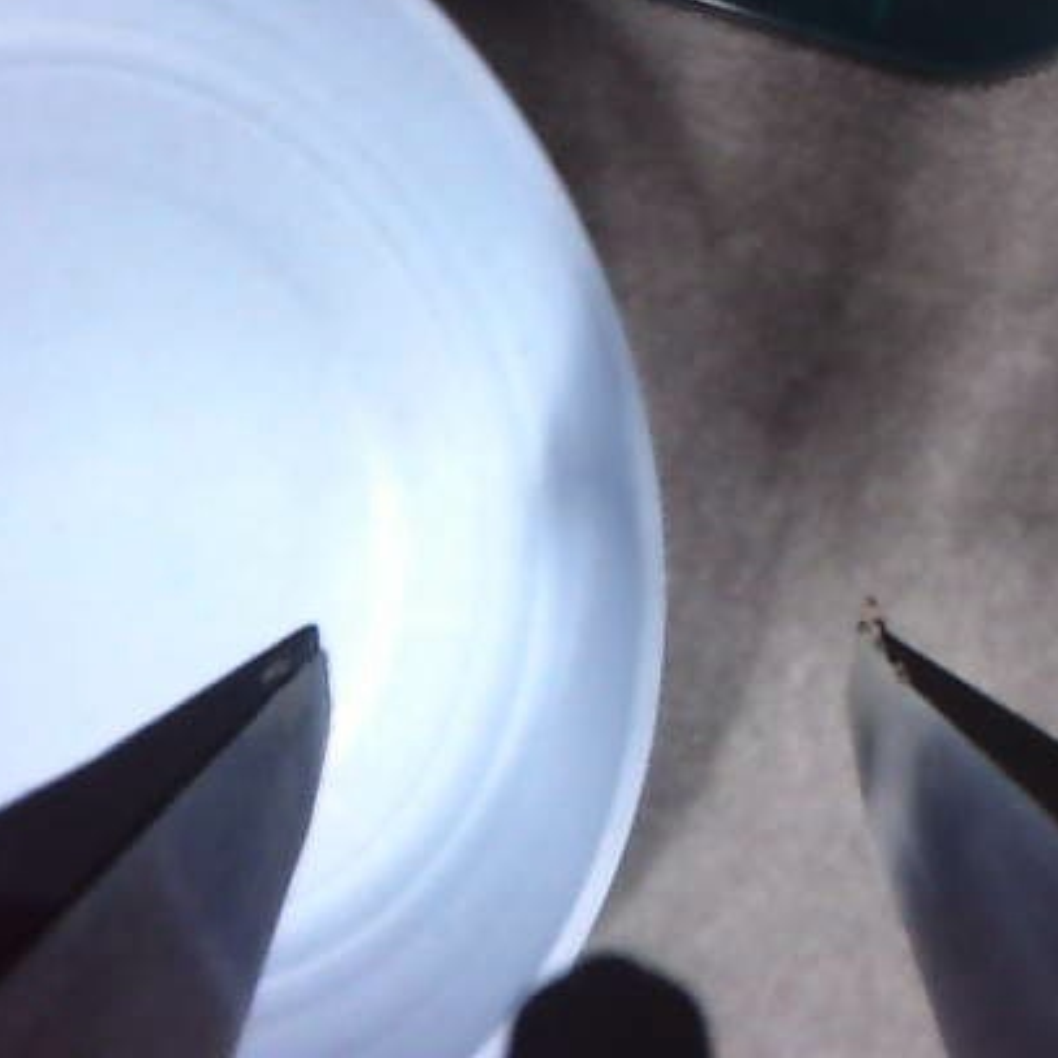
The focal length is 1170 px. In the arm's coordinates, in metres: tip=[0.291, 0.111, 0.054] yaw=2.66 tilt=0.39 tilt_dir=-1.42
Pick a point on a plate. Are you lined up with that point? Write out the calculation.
Plate: pixel (185, 331)
Spot straight below the gripper: (648, 647)
Offset right in the image ~ -0.073 m
Offset up in the image ~ 0.041 m
Image right, in the arm's axes = (cos(yaw), sin(yaw)) = (cos(2.66), sin(2.66)) = (-0.886, 0.463)
Image up, in the arm's axes = (-sin(yaw), cos(yaw)) = (-0.463, -0.886)
Move = offset right * image right + offset up * image up = -0.073 * (-0.886, 0.463) + 0.041 * (-0.463, -0.886) = (0.046, -0.070) m
Goal = tip + move = (0.291, 0.111) + (0.046, -0.070) = (0.337, 0.041) m
Length of the move = sqrt(0.046**2 + (-0.070)**2) = 0.084 m
Lined up (within 0.02 m)? 0.084 >= 0.02, so no
